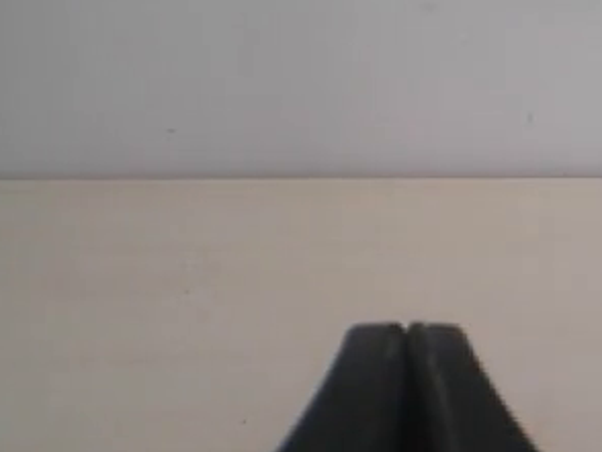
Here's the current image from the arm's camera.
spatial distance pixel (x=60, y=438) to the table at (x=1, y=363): 68 mm
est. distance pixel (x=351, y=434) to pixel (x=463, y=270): 510 mm
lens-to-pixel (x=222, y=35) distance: 657 mm
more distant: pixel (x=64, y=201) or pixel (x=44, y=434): pixel (x=64, y=201)
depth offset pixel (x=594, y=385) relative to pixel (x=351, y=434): 405 mm
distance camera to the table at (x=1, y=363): 514 mm
